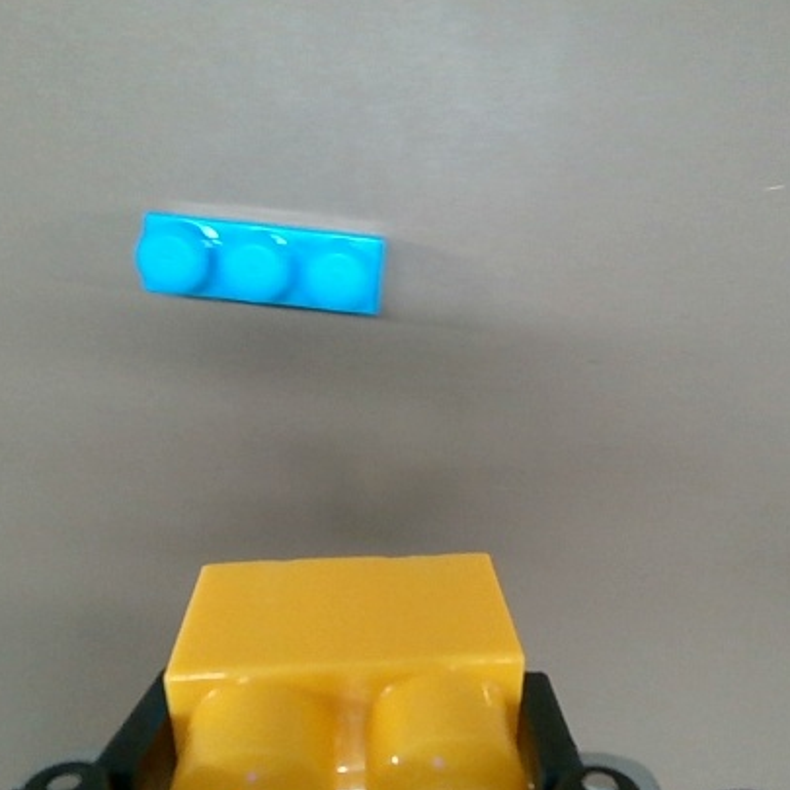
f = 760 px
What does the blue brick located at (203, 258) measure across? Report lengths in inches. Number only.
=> 1.2
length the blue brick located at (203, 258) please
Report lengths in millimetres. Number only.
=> 94
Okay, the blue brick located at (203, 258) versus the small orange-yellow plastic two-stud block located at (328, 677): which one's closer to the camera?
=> small orange-yellow plastic two-stud block
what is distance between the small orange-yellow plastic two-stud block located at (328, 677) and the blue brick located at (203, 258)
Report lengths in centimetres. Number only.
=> 20.0
